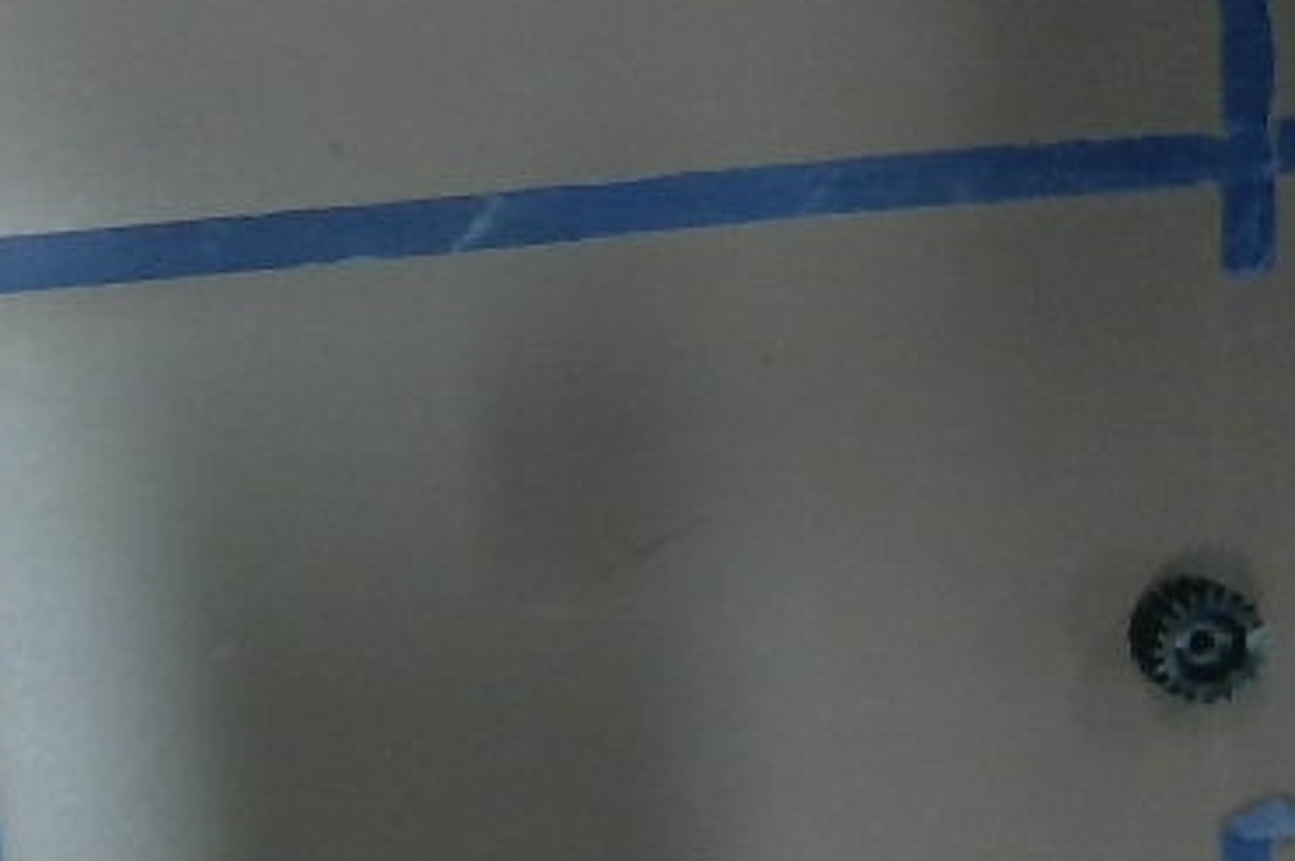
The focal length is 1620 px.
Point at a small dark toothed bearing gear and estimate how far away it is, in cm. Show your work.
Location: (1195, 631)
Edges: (1132, 640), (1265, 640)
Span in pixels = 1265 - 1132 = 133 px
Physical span ~ 2.4 cm
Depth = focal length * physical span / span in pixels = 1620 * 2.4 / 133 = 29.2 cm
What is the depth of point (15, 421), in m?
0.28
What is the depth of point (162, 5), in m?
0.27
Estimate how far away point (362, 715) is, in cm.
28.8
